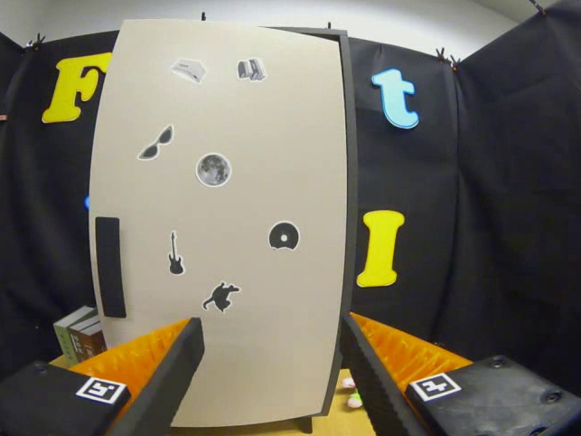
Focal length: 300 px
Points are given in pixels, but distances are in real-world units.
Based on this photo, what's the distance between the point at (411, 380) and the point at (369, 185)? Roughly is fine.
~91 cm
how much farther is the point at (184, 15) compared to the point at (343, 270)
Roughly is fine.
~44 cm
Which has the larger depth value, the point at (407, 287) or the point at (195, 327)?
the point at (407, 287)
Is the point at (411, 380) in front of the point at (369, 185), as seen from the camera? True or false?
true
